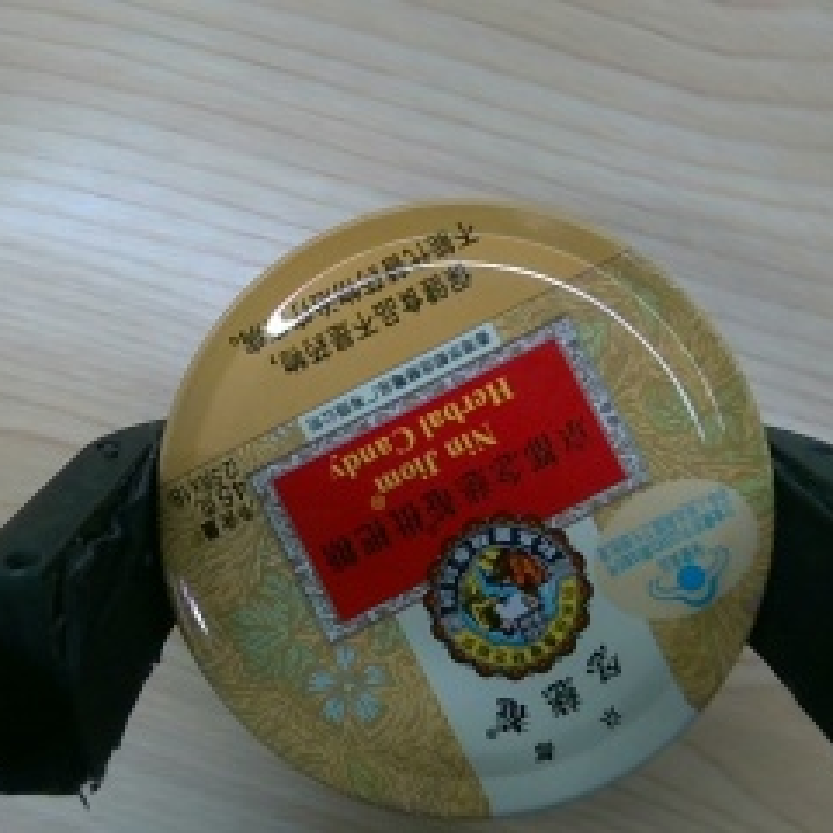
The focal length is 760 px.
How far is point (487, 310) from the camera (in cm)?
7.5
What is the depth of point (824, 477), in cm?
7.8
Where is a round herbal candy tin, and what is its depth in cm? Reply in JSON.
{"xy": [470, 480], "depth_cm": 7.5}
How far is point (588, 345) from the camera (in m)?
0.075
